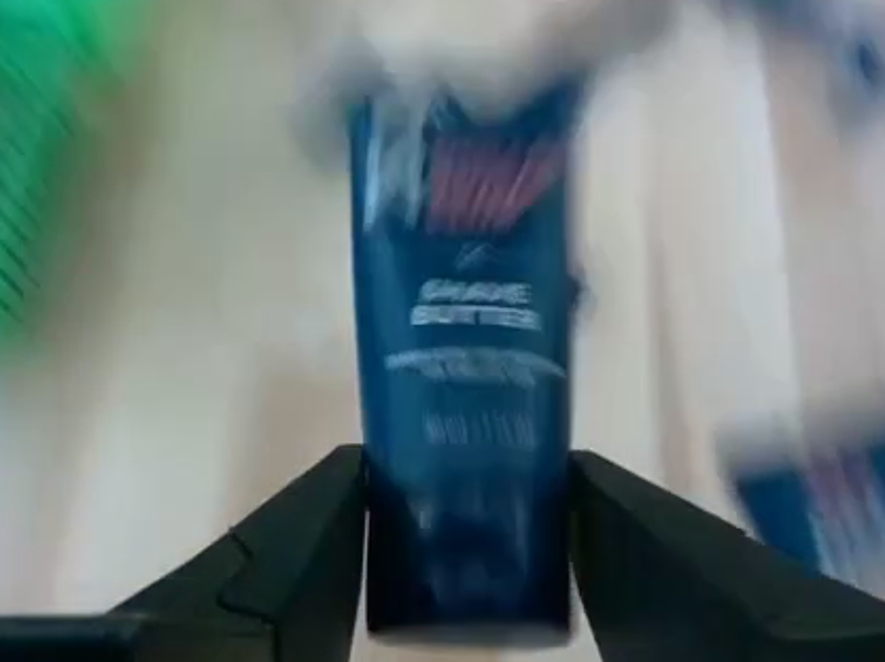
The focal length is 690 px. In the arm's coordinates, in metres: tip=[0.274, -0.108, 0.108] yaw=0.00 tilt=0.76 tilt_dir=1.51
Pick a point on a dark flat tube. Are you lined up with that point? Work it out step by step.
Dark flat tube: at (465, 372)
Where the gripper would land if lowered straight down: (466, 475)
Offset right in the picture ~ -0.003 m
Offset up in the picture ~ 0.008 m
Picture right, in the arm's axes = (cos(yaw), sin(yaw)) = (cos(0.00), sin(0.00)) = (1.000, 0.000)
Picture up, in the arm's axes = (-sin(yaw), cos(yaw)) = (0.000, 1.000)
Move = offset right * picture right + offset up * picture up = -0.003 * (1.000, 0.000) + 0.008 * (0.000, 1.000) = (-0.003, 0.008) m
Goal = tip + move = (0.274, -0.108) + (-0.003, 0.008) = (0.271, -0.100) m
Length of the move = sqrt((-0.003)**2 + 0.008**2) = 0.009 m
Lined up (within 0.02 m)? 0.009 < 0.02, so yes
